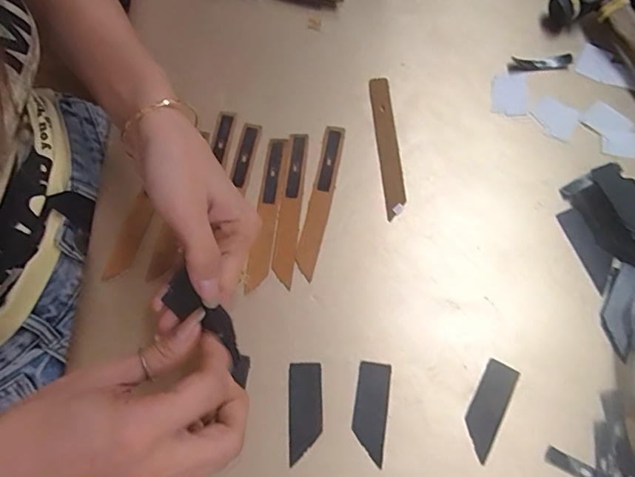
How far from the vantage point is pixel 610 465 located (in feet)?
1.015

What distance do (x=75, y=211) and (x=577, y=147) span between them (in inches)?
16.35

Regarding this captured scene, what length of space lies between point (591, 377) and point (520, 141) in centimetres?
18.8

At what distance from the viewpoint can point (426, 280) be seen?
35.2 centimetres

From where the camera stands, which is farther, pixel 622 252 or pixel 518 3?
pixel 518 3

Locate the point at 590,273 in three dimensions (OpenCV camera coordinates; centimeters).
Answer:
(20.4, 2.6, 35.2)

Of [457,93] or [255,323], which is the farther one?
[457,93]

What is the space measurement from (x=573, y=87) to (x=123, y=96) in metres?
0.358

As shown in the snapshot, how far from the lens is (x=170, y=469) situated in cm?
22.9

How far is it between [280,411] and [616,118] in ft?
1.162

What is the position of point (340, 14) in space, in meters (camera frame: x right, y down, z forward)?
(0.020, -0.203, 0.427)

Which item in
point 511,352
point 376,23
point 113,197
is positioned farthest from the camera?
point 376,23

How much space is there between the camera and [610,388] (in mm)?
324

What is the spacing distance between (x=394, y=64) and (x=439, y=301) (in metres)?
0.207

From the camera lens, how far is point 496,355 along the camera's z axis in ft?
1.096

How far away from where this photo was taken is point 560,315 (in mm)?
343

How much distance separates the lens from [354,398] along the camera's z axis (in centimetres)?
32.8

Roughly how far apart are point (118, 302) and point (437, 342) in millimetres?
235

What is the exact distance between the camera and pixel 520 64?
404mm

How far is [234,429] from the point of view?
0.252 metres

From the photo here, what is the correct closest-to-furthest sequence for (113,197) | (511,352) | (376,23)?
(511,352)
(113,197)
(376,23)

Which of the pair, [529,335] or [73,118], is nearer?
[529,335]

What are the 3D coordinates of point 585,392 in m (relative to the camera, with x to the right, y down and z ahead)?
(0.185, 0.106, 0.325)
